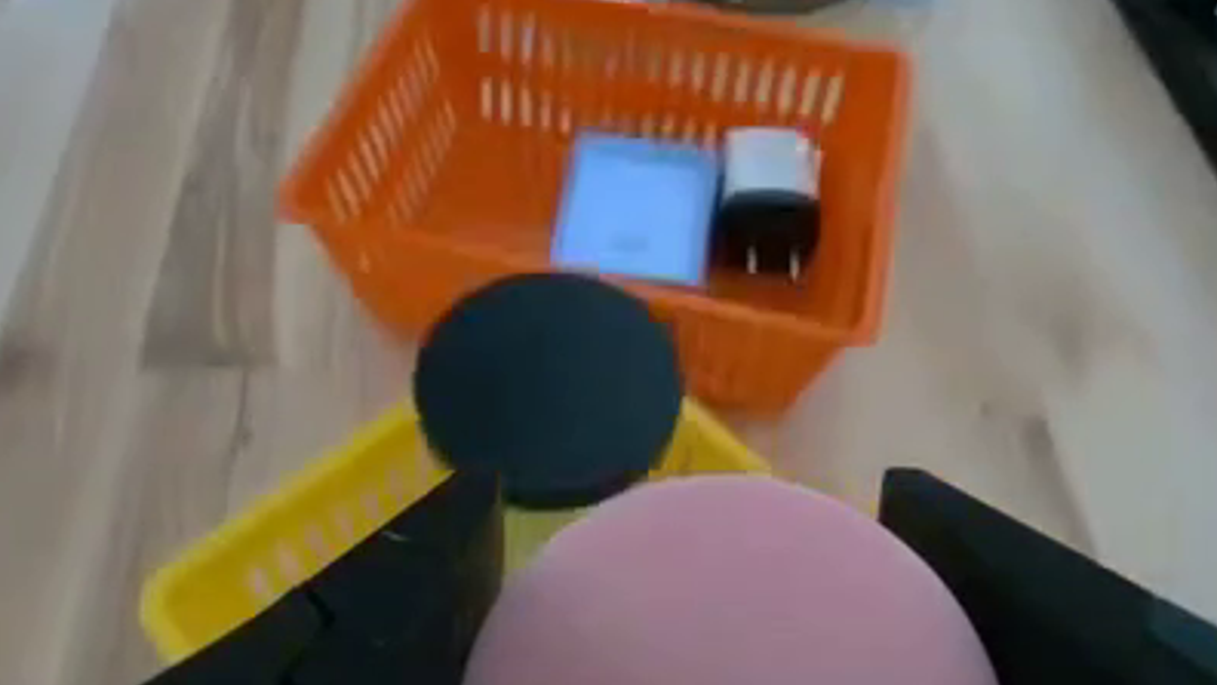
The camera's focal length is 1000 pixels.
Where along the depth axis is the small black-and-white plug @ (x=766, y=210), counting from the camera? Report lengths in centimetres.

29.2 cm

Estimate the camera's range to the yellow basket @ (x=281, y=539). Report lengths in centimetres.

20.8 cm

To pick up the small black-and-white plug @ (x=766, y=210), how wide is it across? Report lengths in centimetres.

2.9 cm

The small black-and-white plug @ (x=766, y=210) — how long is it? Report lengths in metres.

0.046 m

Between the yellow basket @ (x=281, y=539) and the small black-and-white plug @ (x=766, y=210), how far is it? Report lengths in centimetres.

16.3 cm

